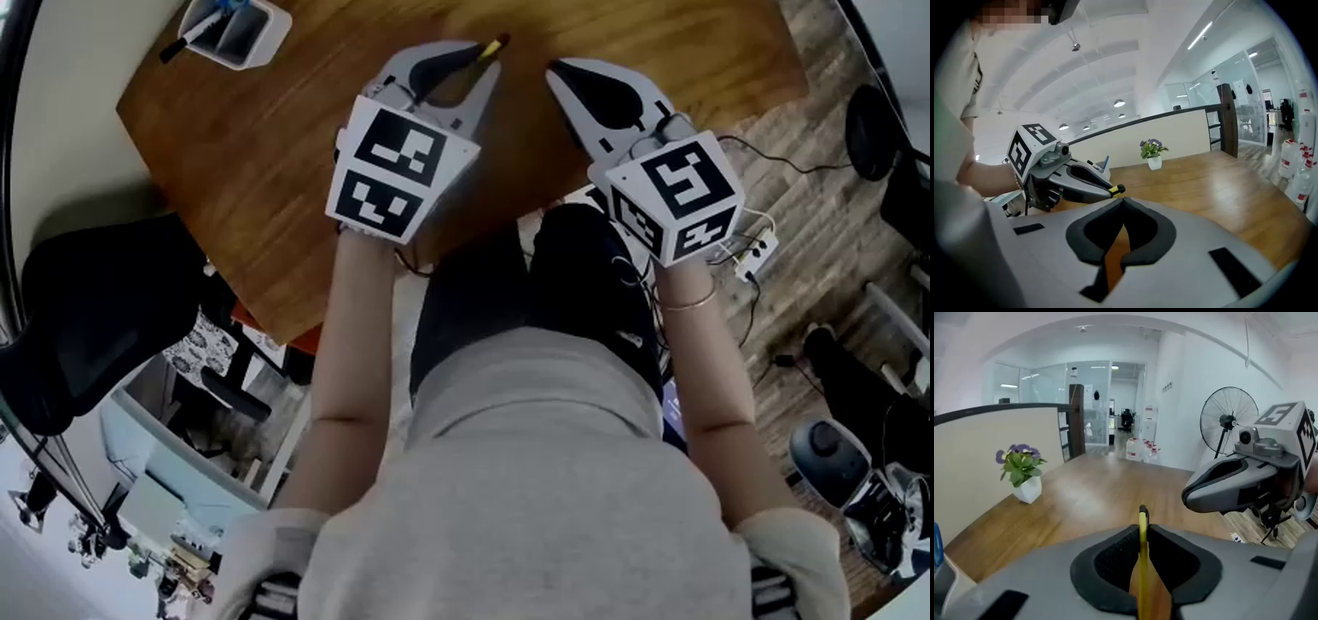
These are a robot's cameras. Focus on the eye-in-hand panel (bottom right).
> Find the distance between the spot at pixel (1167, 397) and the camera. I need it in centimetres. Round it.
162 centimetres
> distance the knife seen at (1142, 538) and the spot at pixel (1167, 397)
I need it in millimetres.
2023 millimetres
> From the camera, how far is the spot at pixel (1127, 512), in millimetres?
264 millimetres
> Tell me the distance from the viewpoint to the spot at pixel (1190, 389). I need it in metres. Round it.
1.11 metres
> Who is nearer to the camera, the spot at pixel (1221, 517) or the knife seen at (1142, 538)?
The knife seen at (1142, 538)
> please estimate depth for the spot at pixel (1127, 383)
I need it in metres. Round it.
3.60 metres
